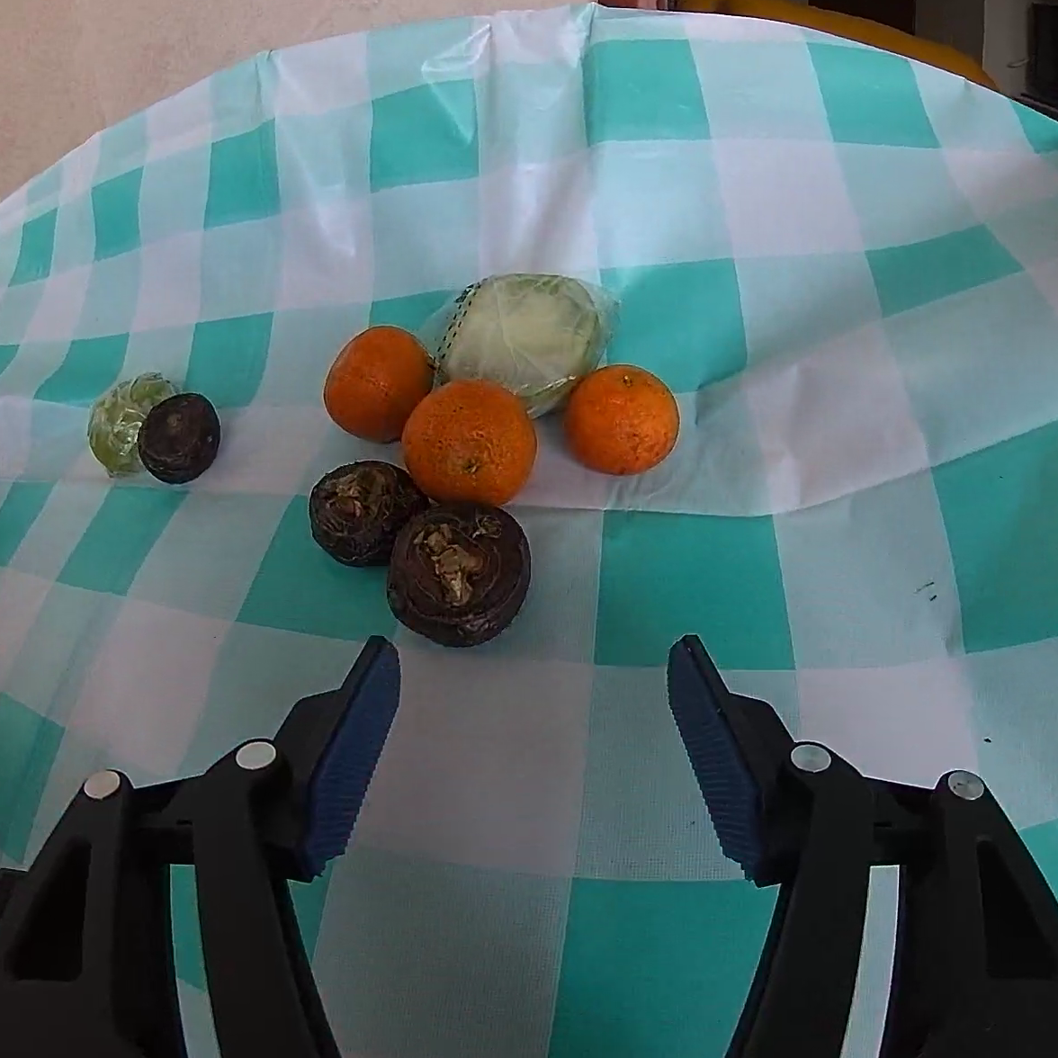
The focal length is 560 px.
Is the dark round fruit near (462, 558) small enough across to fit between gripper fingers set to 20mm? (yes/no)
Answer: no
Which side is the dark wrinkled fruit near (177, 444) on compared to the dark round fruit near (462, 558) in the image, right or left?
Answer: left
